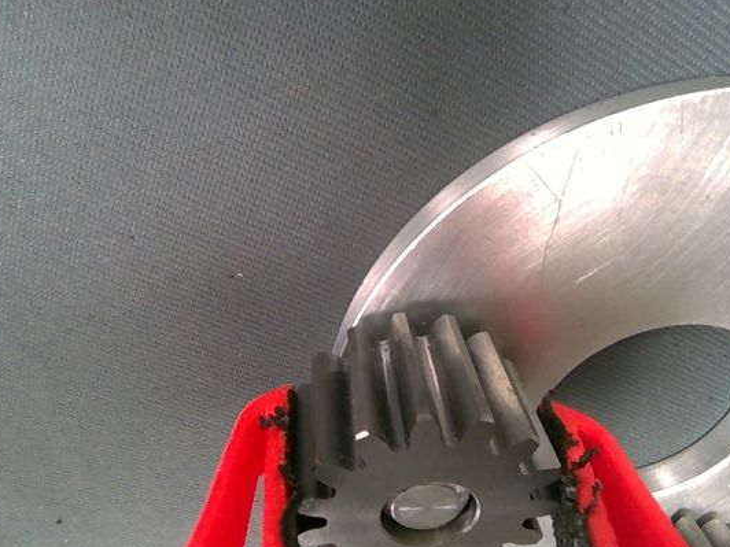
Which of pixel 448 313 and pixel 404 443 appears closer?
pixel 404 443

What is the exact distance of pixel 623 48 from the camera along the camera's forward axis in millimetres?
85

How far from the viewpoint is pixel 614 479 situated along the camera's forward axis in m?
0.072

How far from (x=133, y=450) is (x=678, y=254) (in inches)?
4.76

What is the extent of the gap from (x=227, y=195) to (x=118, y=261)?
0.081 feet

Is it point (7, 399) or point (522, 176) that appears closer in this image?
point (522, 176)

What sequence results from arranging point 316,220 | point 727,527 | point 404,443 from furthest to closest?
1. point 727,527
2. point 316,220
3. point 404,443

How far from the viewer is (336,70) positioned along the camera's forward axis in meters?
0.084

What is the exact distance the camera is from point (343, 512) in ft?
0.259

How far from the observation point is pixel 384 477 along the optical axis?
0.076m

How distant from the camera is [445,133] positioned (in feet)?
0.294

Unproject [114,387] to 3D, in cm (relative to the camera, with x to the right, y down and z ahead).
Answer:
(-5.3, 2.4, 11.3)

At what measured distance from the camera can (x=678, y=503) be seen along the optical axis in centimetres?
12.9

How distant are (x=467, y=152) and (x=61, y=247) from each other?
0.074 meters

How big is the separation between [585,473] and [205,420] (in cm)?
8.0

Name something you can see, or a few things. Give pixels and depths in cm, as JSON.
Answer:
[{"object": "plate", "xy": [627, 236], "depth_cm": 9.2}, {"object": "smaller gear", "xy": [424, 490], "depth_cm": 8.2}]

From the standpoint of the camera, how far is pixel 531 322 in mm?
100

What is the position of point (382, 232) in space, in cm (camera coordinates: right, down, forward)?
(0.3, -0.7, 9.8)
